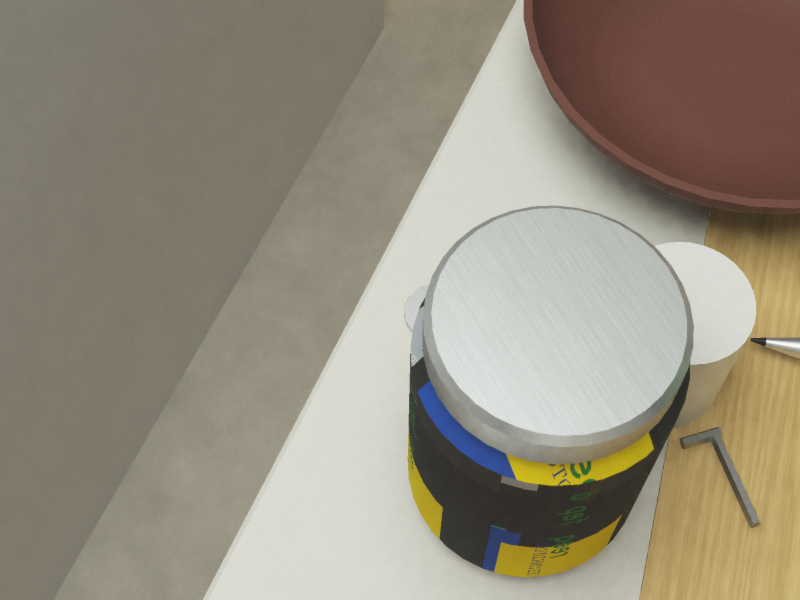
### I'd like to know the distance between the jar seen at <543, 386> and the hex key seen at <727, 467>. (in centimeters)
12.2

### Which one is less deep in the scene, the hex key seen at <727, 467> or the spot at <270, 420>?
hex key seen at <727, 467>

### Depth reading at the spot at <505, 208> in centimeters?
44.4

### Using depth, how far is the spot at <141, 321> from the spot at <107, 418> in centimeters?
10.1

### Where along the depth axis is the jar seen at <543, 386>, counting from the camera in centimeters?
29.7

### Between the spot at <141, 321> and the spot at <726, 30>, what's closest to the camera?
spot at <726, 30>

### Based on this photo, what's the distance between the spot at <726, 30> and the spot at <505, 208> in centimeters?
11.2

